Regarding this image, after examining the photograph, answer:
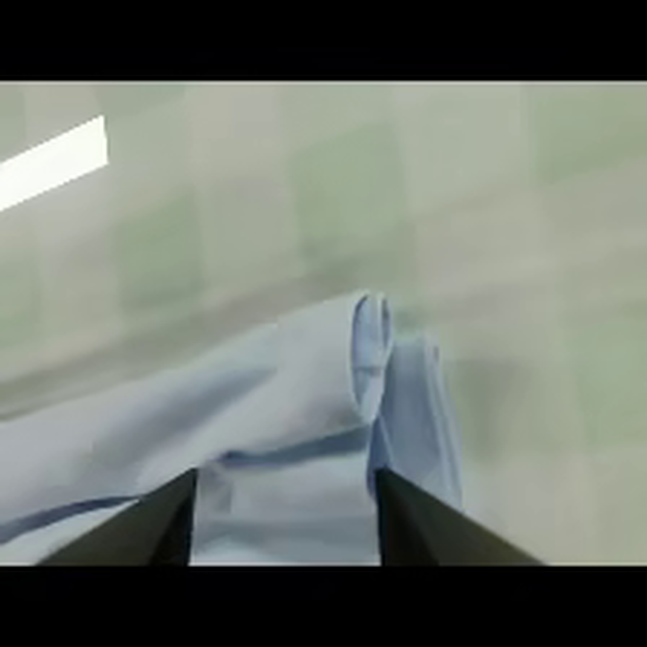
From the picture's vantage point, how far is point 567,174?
0.19m

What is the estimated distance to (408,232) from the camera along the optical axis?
8.34 inches

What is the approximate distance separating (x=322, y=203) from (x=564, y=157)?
76 mm

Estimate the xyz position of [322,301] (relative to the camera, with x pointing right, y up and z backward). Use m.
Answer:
(0.014, 0.019, -0.220)

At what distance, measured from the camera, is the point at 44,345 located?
0.27m

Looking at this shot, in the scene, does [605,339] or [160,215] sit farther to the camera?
[160,215]

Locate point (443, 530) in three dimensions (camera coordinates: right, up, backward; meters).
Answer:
(0.037, -0.039, -0.150)

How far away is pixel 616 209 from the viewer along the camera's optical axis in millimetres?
187

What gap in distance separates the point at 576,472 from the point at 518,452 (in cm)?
1.6

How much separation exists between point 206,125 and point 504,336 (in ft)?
0.44

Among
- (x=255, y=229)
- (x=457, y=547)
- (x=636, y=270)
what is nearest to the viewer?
(x=457, y=547)

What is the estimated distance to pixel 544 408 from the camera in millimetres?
192

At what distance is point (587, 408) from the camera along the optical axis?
18.7cm

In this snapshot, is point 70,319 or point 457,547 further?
point 70,319

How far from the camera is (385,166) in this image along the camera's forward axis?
0.22m

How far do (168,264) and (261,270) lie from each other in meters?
0.04

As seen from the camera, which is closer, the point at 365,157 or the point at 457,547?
the point at 457,547

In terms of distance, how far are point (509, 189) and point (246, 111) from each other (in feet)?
0.32

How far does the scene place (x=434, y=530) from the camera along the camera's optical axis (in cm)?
15.1

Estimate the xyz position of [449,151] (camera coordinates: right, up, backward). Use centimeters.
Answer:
(5.3, 6.5, -20.7)

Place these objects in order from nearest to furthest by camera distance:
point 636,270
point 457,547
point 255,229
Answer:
point 457,547, point 636,270, point 255,229

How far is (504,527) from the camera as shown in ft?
0.64
